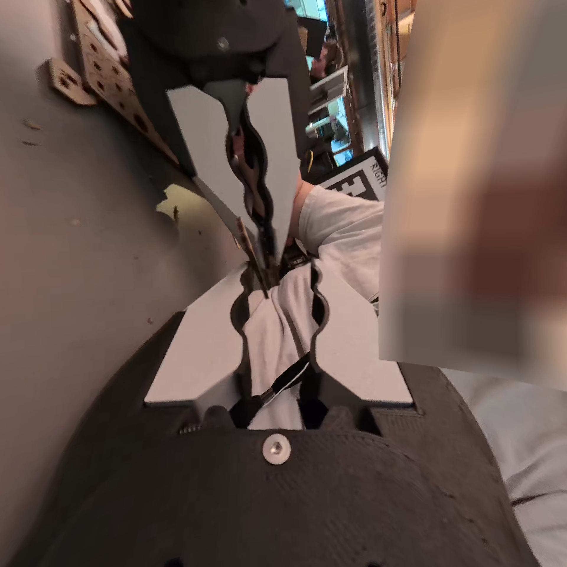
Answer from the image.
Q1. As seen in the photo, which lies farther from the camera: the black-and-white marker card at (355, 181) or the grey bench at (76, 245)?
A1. That's the black-and-white marker card.

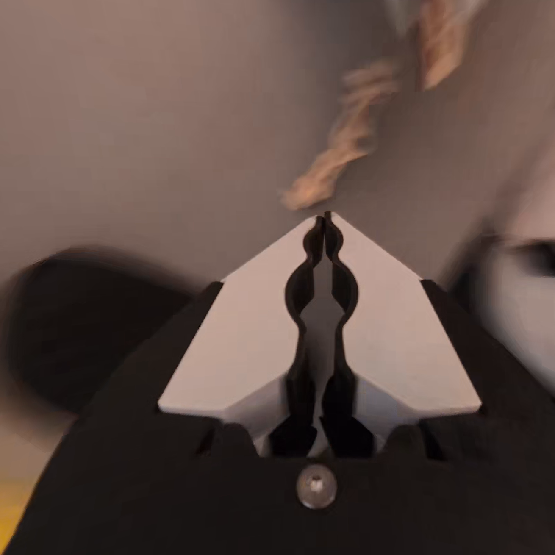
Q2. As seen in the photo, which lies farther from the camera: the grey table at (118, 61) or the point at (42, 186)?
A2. That's the point at (42, 186).

